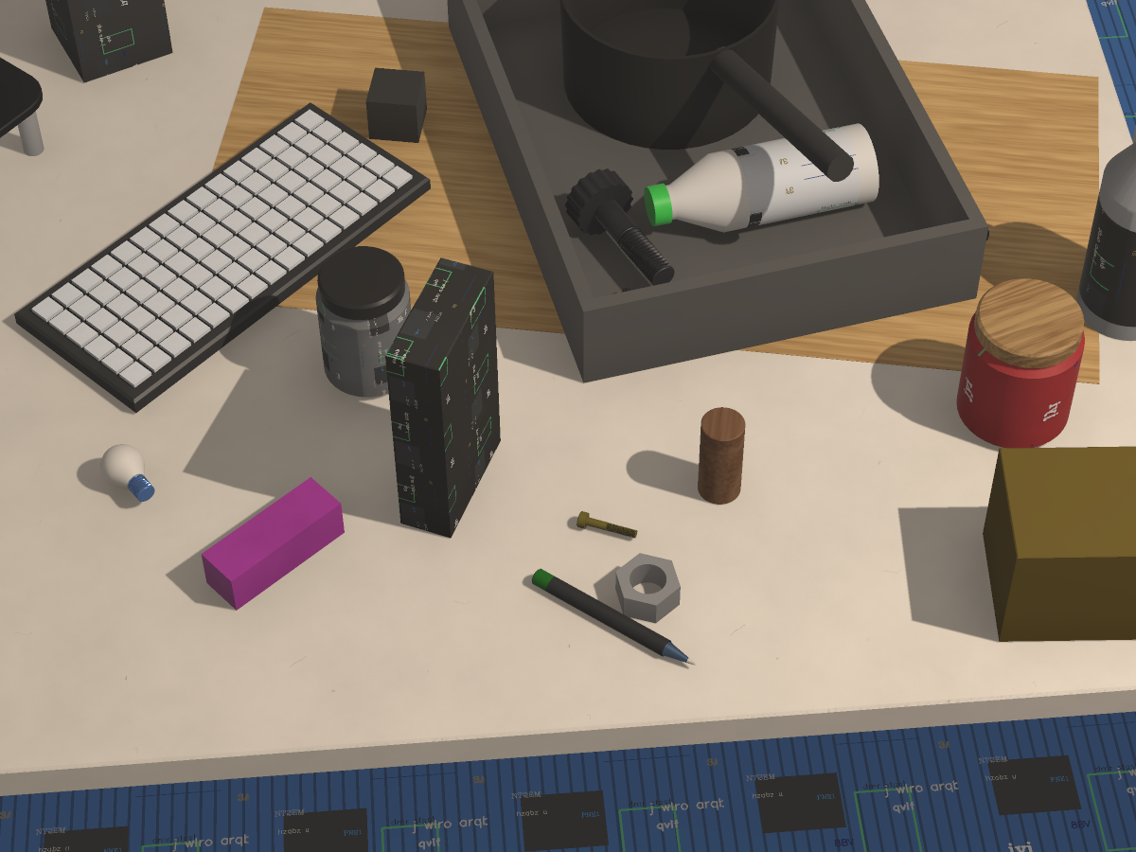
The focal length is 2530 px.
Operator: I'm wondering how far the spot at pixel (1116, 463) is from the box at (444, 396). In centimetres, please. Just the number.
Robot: 44
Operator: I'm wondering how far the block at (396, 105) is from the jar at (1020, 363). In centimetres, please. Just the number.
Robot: 54
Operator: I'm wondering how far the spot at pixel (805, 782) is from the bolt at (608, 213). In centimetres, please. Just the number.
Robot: 70
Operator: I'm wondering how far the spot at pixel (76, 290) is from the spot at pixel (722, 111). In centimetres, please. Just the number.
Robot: 51
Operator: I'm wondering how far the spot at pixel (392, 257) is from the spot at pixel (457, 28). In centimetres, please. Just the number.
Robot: 33
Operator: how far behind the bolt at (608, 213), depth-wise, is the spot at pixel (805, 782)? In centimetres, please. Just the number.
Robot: 46
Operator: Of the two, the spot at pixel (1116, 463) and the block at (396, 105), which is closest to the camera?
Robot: spot at pixel (1116, 463)
